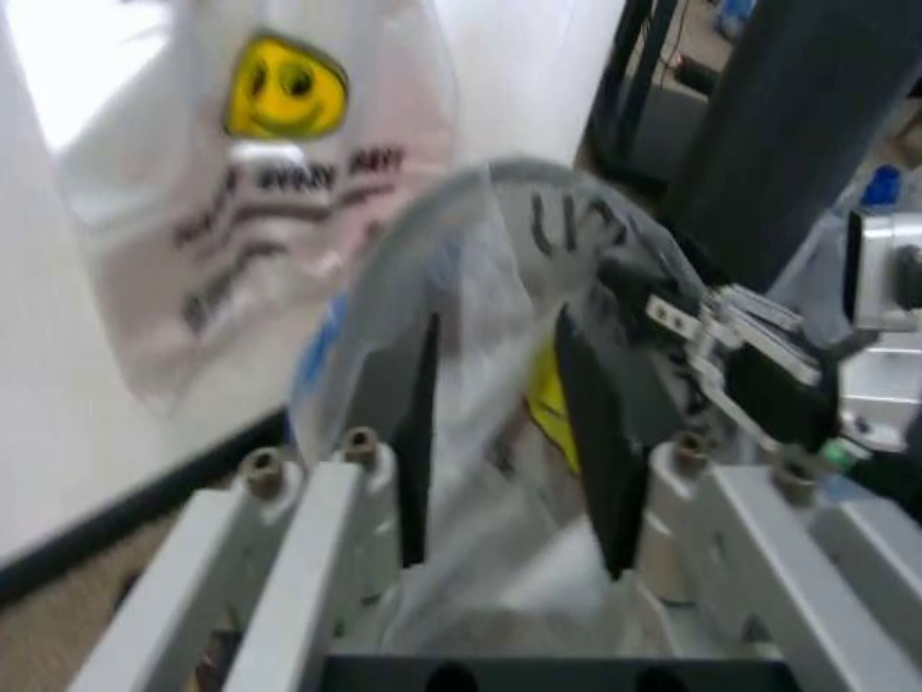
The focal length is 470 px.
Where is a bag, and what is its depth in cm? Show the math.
Pixel: (238, 140)
Edges: (69, 205), (452, 78)
Size in the image = sqrt((452 - 69)**2 + (205 - 78)**2) = 404 px
Real size ~ 29.0 cm
Depth = focal length * real size / size in the image = 470 * 29.0 / 404 = 33.7 cm
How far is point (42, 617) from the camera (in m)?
0.448
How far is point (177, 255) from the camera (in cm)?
33.8
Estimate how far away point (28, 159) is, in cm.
28.5
